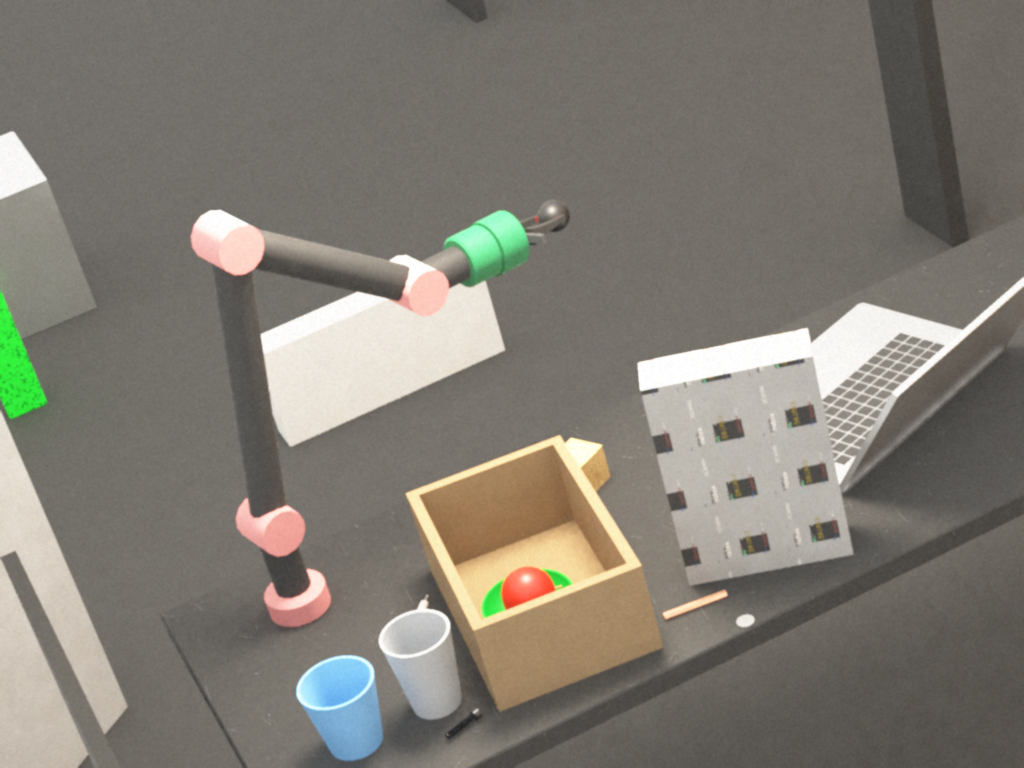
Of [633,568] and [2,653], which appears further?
[2,653]

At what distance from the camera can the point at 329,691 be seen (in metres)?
2.679

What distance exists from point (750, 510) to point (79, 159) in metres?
3.335

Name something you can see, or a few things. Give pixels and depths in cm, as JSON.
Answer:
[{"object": "bolt", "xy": [464, 723], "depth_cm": 264.8}]

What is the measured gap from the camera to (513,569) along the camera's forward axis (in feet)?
9.424

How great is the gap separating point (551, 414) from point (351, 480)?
0.380 m

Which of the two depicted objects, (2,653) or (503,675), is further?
(2,653)

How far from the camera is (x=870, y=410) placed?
295.3cm

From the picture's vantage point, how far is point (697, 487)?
2.692m

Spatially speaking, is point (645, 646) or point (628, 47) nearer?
point (645, 646)

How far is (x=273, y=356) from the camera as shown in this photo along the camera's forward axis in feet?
14.122

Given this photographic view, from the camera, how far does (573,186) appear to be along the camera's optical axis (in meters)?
4.989

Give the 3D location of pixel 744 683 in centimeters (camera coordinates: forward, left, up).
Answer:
(355.7, -34.9, -45.0)

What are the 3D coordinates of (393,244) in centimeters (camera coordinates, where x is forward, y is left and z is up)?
(496.6, 24.8, 29.2)

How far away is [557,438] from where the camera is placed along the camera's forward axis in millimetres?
2873

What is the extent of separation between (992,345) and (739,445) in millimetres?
443

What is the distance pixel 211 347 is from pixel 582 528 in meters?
2.042

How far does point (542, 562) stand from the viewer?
2870 mm
